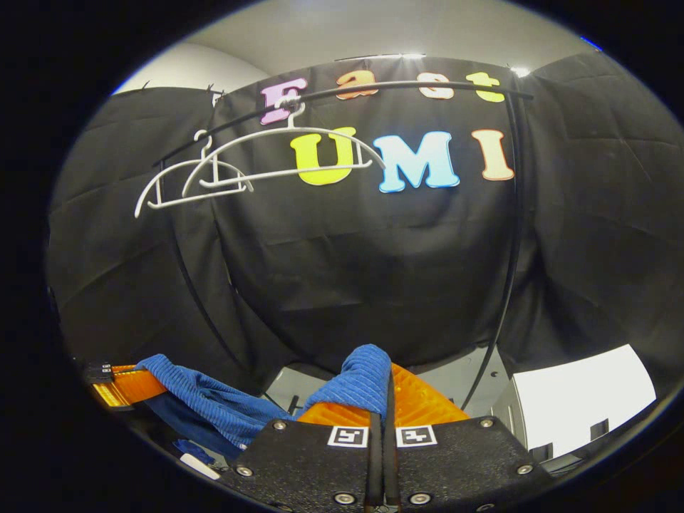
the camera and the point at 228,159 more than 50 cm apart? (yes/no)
yes
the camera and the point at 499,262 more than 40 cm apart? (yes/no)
yes
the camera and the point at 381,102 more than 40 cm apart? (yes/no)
yes
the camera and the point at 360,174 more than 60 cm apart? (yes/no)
yes
